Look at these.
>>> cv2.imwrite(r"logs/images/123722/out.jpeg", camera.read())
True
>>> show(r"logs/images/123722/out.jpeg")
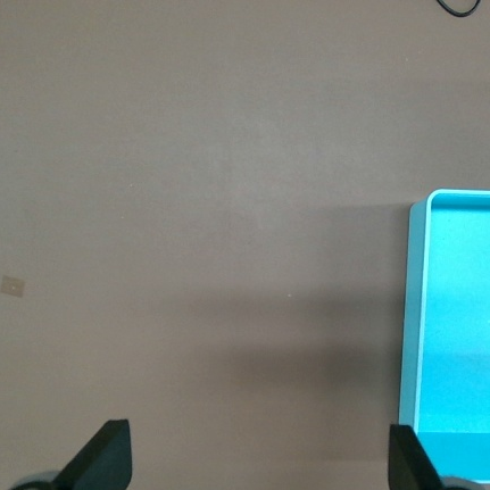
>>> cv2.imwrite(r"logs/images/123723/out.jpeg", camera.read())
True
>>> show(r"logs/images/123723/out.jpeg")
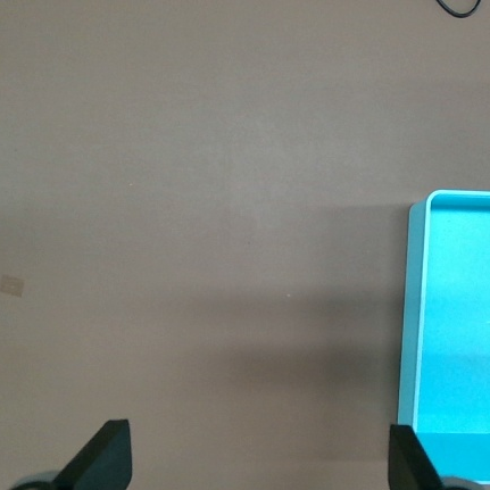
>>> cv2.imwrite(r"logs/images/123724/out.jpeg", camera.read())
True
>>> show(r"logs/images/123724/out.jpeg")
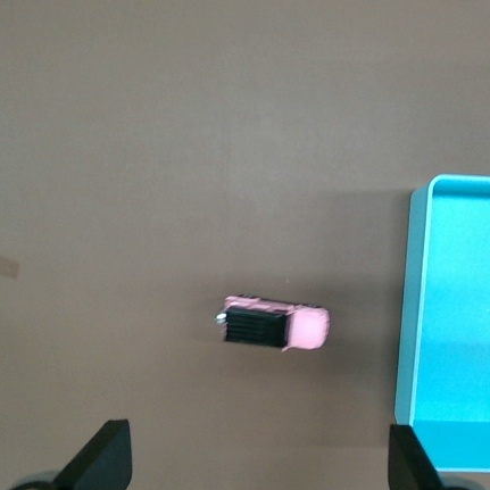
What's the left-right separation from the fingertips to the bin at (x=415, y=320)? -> Right 14.7 cm.
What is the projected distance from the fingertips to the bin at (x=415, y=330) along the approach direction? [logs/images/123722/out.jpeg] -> 32.2 cm.
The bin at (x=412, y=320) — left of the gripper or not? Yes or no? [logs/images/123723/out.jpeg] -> No.
